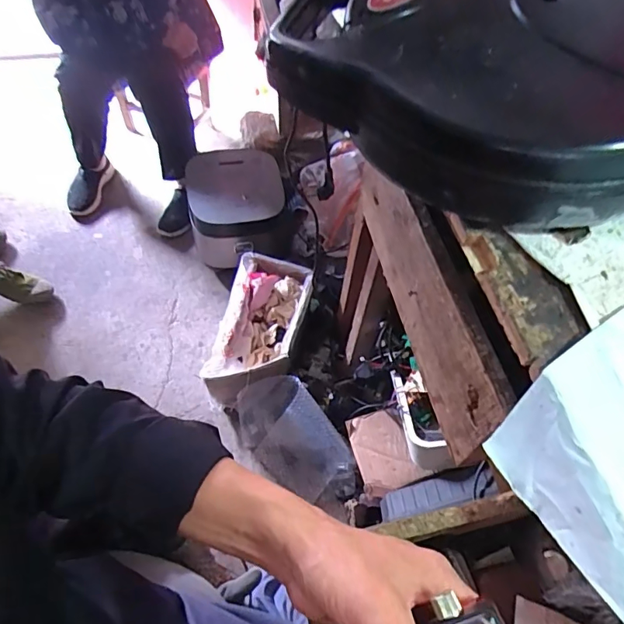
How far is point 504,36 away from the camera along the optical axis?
371 millimetres

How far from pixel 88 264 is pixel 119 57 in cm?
51.3

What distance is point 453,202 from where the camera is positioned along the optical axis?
1.250 feet

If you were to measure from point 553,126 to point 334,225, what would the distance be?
914 millimetres

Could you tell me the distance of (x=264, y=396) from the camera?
1087 mm

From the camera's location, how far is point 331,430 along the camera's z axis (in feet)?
3.44

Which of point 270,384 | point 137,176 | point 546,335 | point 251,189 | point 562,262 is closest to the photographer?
point 546,335

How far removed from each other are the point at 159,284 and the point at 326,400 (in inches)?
22.88

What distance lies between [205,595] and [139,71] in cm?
111.4

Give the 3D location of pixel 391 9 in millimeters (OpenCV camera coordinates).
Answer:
(66, -251, 393)

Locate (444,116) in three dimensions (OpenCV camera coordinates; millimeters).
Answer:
(98, -145, 350)

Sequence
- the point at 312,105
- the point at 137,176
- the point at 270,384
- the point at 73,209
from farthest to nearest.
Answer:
the point at 137,176, the point at 73,209, the point at 270,384, the point at 312,105

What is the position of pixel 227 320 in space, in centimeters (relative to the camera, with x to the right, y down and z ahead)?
(-19.1, 2.0, 106.4)

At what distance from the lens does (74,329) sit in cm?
120.4

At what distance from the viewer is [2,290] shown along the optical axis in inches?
44.86

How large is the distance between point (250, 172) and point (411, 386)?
68.7 centimetres

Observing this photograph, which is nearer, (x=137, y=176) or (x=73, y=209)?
(x=73, y=209)

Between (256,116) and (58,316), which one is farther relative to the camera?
(256,116)

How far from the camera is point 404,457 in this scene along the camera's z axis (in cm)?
91.6

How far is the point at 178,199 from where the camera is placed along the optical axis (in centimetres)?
132.9

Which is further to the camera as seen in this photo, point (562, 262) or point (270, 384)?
point (270, 384)

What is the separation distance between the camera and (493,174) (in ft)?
1.12

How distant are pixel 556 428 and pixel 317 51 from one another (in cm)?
33.9
